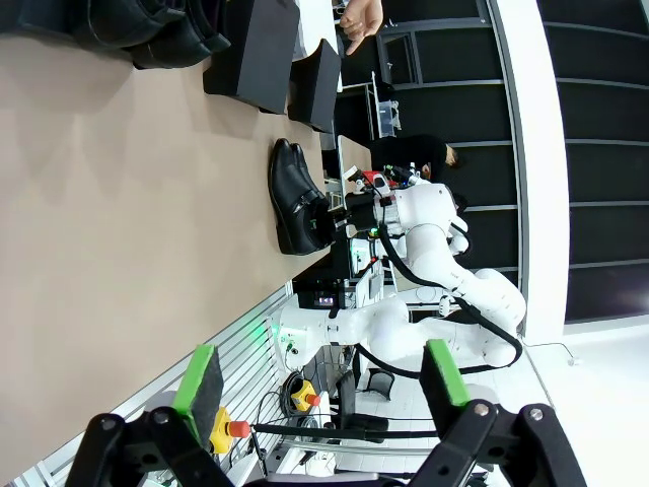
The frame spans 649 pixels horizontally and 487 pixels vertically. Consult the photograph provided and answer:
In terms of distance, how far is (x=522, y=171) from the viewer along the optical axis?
3343 millimetres

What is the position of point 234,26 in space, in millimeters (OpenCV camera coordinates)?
(-148, -369, 522)

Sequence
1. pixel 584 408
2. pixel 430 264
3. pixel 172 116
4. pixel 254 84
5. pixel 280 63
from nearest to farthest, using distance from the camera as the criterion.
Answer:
1. pixel 172 116
2. pixel 254 84
3. pixel 280 63
4. pixel 430 264
5. pixel 584 408

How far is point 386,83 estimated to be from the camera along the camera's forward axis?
12.218 ft

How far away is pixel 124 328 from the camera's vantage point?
0.374m

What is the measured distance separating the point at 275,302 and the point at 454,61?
355.3cm

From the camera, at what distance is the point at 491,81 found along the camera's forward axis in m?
3.335

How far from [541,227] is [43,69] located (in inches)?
157.02

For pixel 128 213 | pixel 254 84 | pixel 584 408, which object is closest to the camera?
pixel 128 213

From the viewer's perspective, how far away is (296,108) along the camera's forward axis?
93.9 centimetres

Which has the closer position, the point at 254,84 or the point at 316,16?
the point at 254,84

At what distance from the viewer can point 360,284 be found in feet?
7.592

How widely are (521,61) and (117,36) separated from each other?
394.2 cm

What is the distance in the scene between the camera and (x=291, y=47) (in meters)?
0.693

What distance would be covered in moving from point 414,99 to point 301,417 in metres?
3.517

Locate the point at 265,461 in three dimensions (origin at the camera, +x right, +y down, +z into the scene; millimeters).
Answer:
(-166, 600, 915)

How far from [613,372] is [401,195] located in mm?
3539

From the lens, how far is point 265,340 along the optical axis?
1031 mm

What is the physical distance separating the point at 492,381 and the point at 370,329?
9.289ft

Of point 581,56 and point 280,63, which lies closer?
point 280,63

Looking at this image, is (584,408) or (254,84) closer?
(254,84)

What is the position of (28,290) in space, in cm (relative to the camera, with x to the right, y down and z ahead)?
(-26.6, 3.7, 25.4)

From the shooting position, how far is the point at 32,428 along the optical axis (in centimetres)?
22.9
